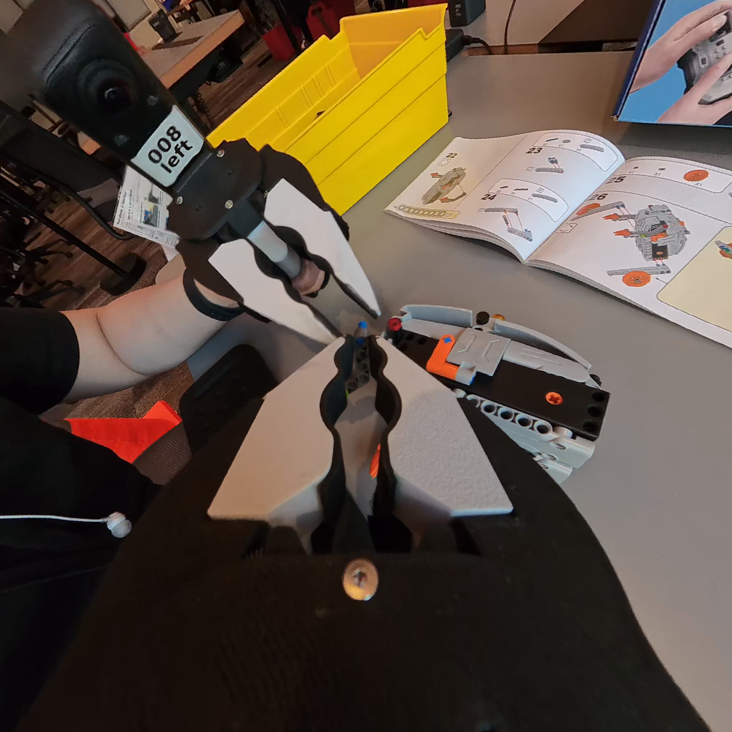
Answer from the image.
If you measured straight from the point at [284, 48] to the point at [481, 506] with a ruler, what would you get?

About 484.3 centimeters, straight-line.

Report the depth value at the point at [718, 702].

Its depth is about 12.4 centimeters.

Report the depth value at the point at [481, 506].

Depth: 6.5 centimeters.

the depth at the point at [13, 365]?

Close to 29.1 centimeters.

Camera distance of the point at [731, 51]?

It's about 19.7 centimeters away.

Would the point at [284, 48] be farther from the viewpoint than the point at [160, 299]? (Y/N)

Y

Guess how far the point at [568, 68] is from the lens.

The camera is 34.6 centimeters from the point at [568, 68].

